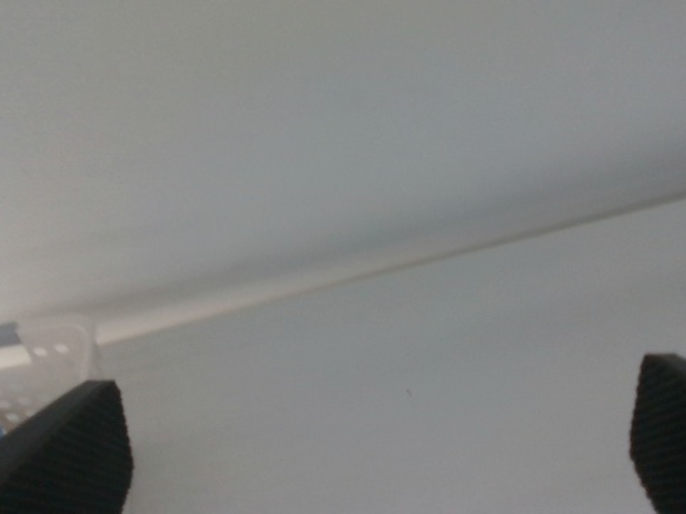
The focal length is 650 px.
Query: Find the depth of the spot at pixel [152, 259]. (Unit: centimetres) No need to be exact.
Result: 63 centimeters
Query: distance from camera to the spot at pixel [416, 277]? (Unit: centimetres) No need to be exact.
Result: 67 centimeters
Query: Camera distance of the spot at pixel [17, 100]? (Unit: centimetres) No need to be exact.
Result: 49 centimeters
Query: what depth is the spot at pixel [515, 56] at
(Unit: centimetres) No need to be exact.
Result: 59 centimeters
